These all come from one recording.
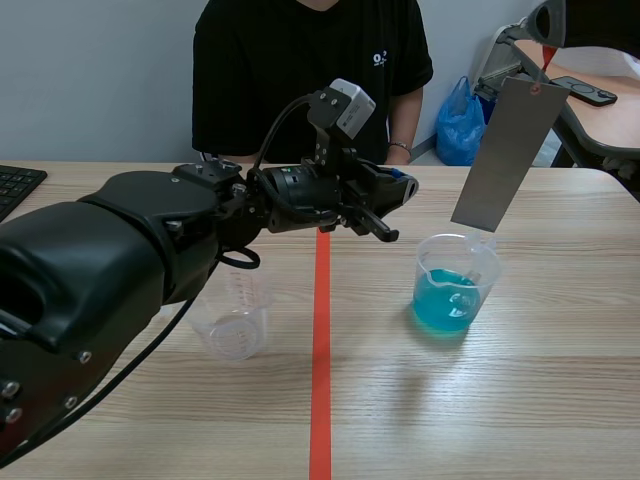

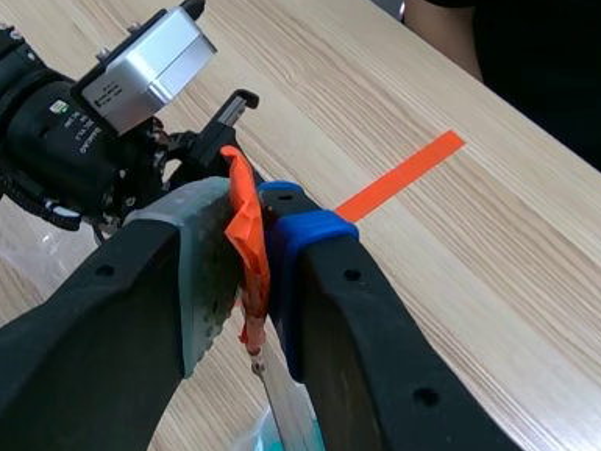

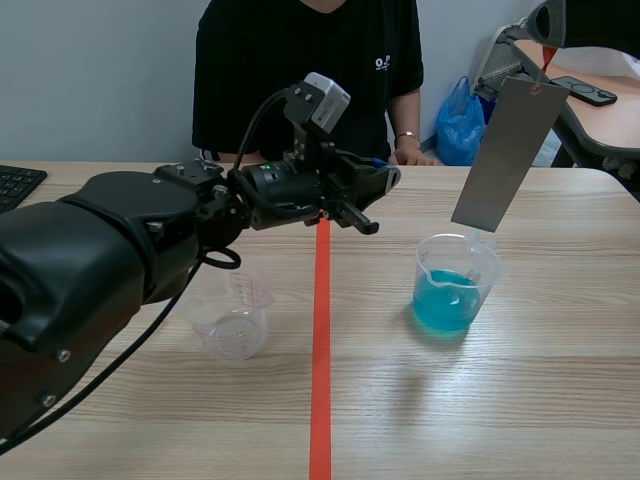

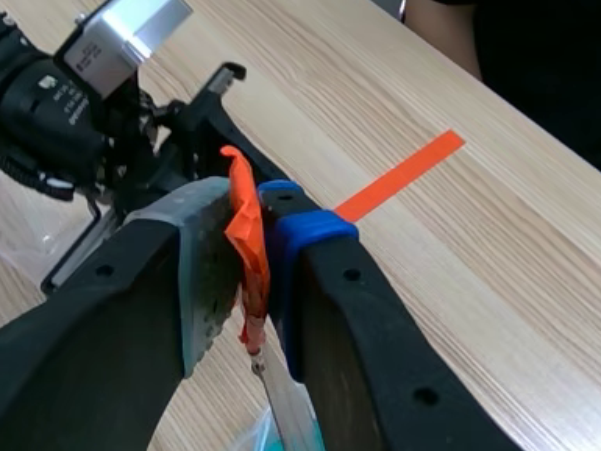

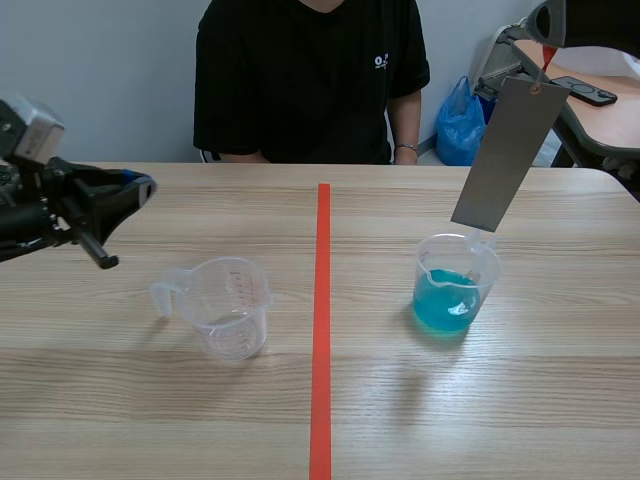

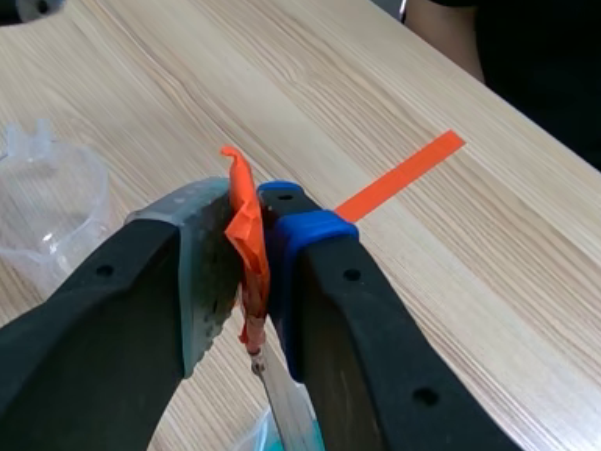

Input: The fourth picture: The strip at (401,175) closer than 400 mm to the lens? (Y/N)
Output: N.
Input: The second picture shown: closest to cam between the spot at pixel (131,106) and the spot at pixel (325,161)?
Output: Looking at the spot at pixel (131,106) and the spot at pixel (325,161), what sits nearer the lens is the spot at pixel (131,106).
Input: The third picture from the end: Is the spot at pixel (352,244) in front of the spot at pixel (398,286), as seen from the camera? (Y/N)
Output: Y.
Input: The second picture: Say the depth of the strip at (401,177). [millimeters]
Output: The distance from the camera to the strip at (401,177) is 516 mm.
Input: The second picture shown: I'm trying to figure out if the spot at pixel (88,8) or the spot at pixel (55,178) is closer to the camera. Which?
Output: In the depth comparison of the spot at pixel (88,8) and the spot at pixel (55,178), the closer one is the spot at pixel (55,178).
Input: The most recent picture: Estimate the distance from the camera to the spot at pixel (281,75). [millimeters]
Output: From where the picture was taken, the spot at pixel (281,75) is about 581 mm away.
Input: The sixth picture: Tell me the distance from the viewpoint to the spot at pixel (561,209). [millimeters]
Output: The distance from the camera to the spot at pixel (561,209) is 495 mm.
